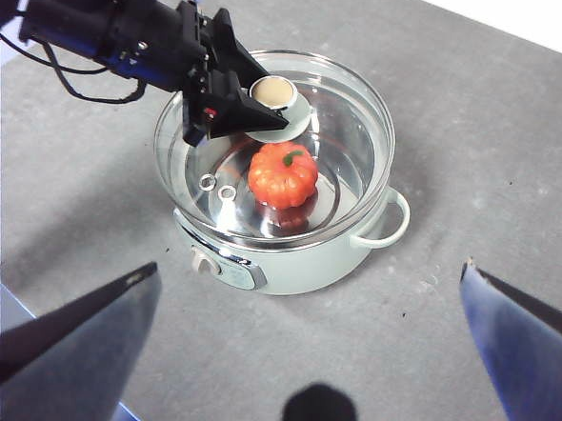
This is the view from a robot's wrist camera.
Operator: If the pot at (286, 272) were moved to the right, would it end up farther from the gripper? (Y/N)
Robot: N.
Operator: Tell me the move, in the camera's own directions (left/right, up/down, forward/back), that brings the orange pumpkin at (282, 178) to where the pot at (286, 272) is.
Robot: 1 cm right, 10 cm down, 4 cm back.
